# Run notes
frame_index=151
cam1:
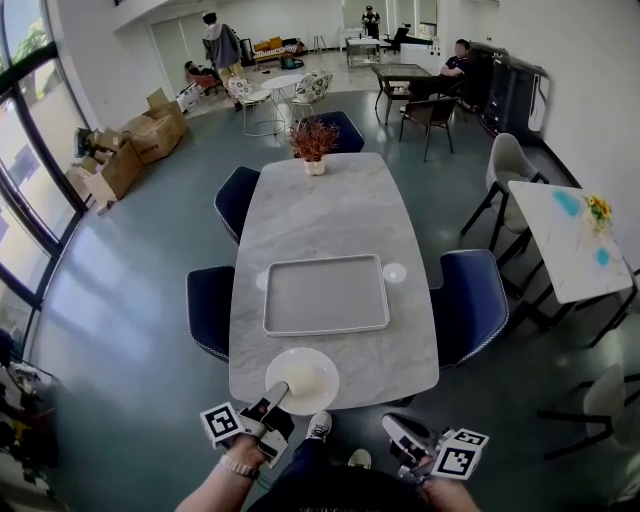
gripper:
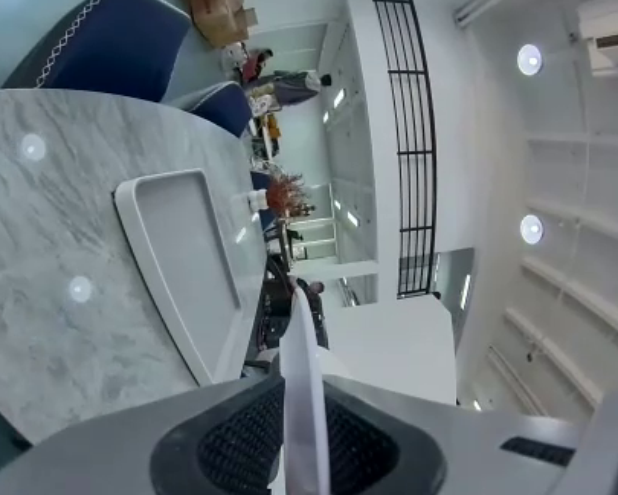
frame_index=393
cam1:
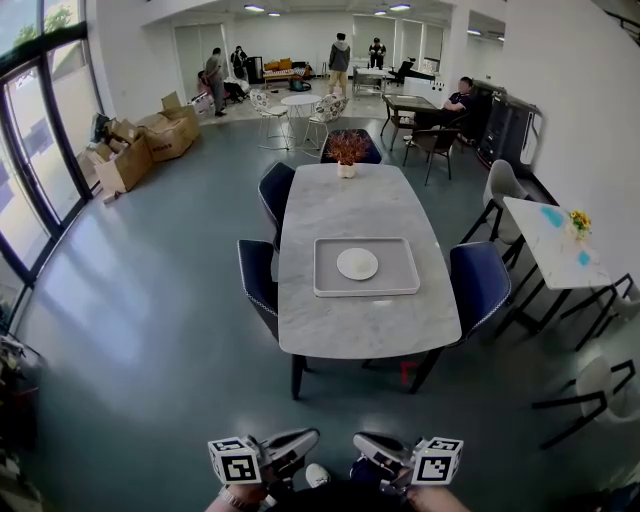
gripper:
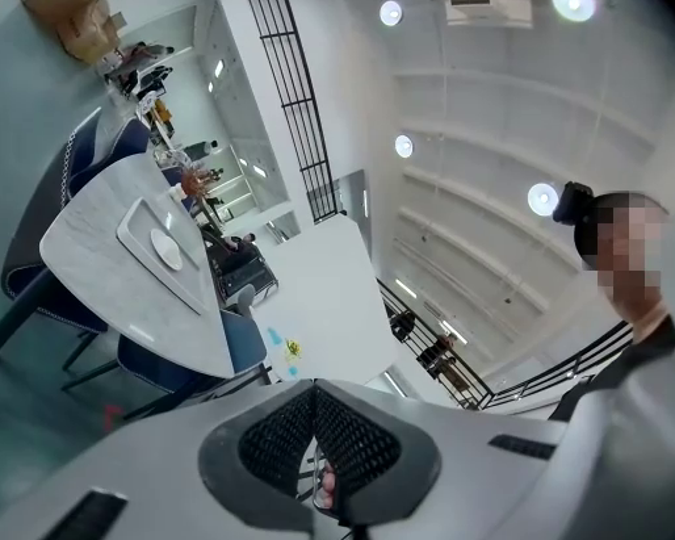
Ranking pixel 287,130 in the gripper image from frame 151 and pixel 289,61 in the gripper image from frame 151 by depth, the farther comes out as pixel 287,130 in the gripper image from frame 151.
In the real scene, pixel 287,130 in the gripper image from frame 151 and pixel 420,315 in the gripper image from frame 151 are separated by 17.9 feet, point to point.
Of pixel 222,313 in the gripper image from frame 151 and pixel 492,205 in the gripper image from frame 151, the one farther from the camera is pixel 492,205 in the gripper image from frame 151.
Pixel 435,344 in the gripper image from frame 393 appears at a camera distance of 14.4 feet.
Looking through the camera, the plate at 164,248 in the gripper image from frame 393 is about 1.6 feet away.
